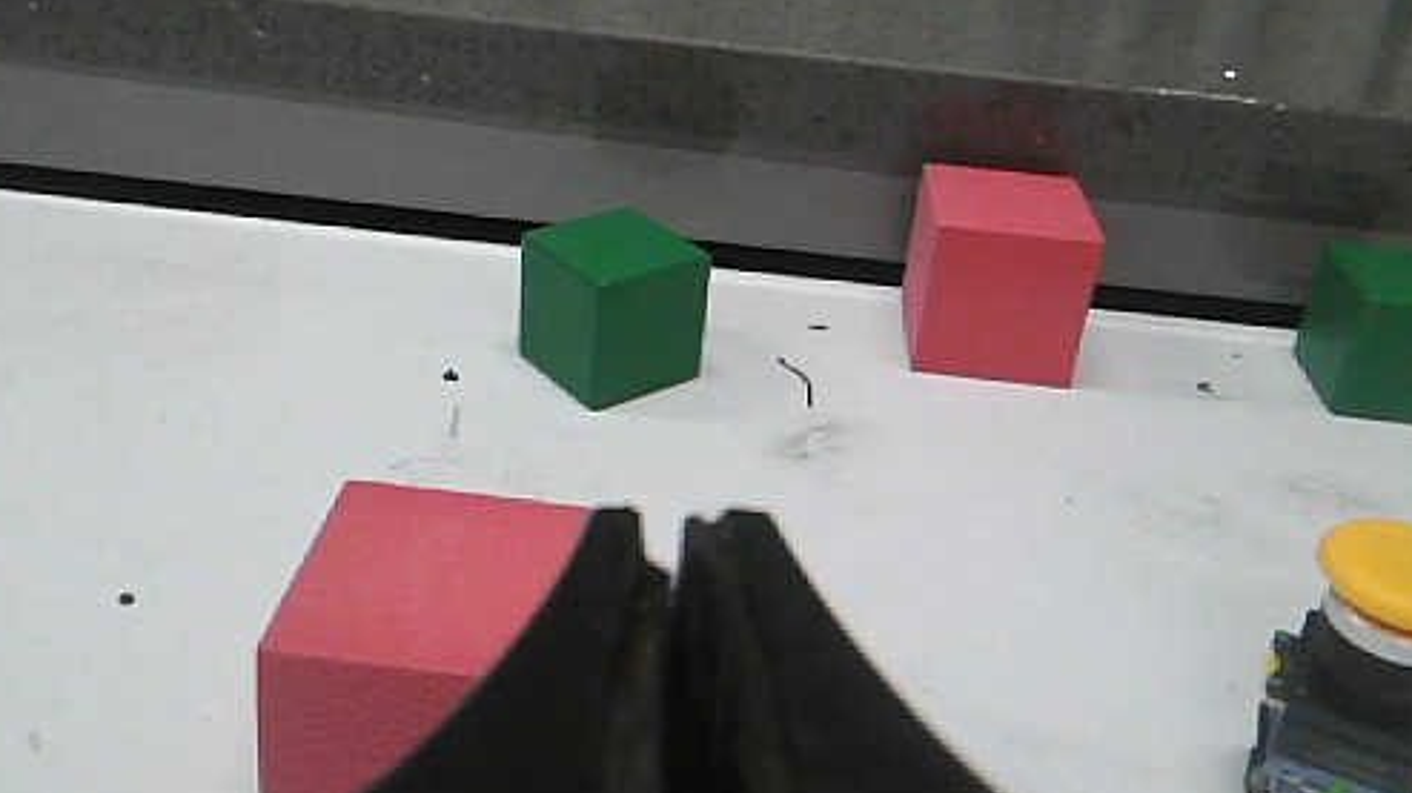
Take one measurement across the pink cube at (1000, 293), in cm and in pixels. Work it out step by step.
Physical size ≈ 7.8 cm
Edges: (991, 375), (1015, 174)
Size in pixels = sqrt((1015 - 991)^2 + (375 - 174)^2) = 202 px
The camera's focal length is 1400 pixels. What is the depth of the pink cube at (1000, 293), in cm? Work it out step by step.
Depth = focal length * physical size / size in pixels = 1400 * 7.8 / 202 = 54.1 cm
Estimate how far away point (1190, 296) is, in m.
0.581
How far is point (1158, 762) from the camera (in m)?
0.352
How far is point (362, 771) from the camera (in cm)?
28.4
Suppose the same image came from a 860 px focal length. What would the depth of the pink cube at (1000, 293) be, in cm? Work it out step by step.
Depth = focal length * physical size / size in pixels = 860 * 7.8 / 202 = 33.2 cm
